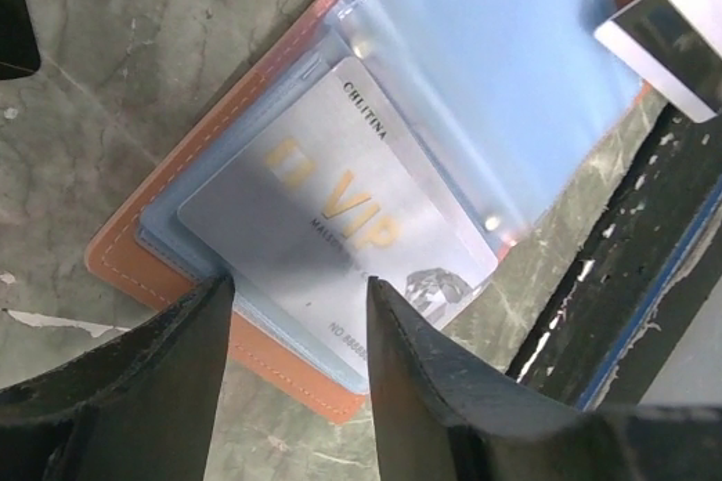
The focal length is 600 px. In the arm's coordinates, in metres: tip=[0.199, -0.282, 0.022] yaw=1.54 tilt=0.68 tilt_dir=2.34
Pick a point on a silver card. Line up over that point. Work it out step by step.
Silver card: at (717, 29)
Spot straight below the gripper: (283, 277)
Error right in the image ≈ 0.126 m
Error up in the image ≈ 0.059 m
Image right, in the arm's axes = (cos(yaw), sin(yaw)) = (cos(1.54), sin(1.54)) = (0.031, 1.000)
Image up, in the arm's axes = (-sin(yaw), cos(yaw)) = (-1.000, 0.031)
Move = error right × image right + error up × image up = 0.126 × (0.031, 1.000) + 0.059 × (-1.000, 0.031) = (-0.055, 0.128) m
Target = tip + move = (0.199, -0.282) + (-0.055, 0.128) = (0.144, -0.154) m
Length of the move = √((-0.055)² + 0.128²) = 0.139 m
Lined up before moving (within 0.02 m)? 0.139 ≥ 0.02, so no
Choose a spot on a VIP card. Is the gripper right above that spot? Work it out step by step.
VIP card: at (343, 216)
Spot straight below the gripper: (283, 277)
Error right in the image ≈ 0.016 m
Error up in the image ≈ 0.015 m
Image right, in the arm's axes = (cos(yaw), sin(yaw)) = (cos(1.54), sin(1.54)) = (0.031, 1.000)
Image up, in the arm's axes = (-sin(yaw), cos(yaw)) = (-1.000, 0.031)
Move = error right × image right + error up × image up = 0.016 × (0.031, 1.000) + 0.015 × (-1.000, 0.031) = (-0.015, 0.016) m
Target = tip + move = (0.199, -0.282) + (-0.015, 0.016) = (0.184, -0.266) m
Length of the move = √((-0.015)² + 0.016²) = 0.022 m
Lined up (within 0.02 m)? 0.022 ≥ 0.02, so no
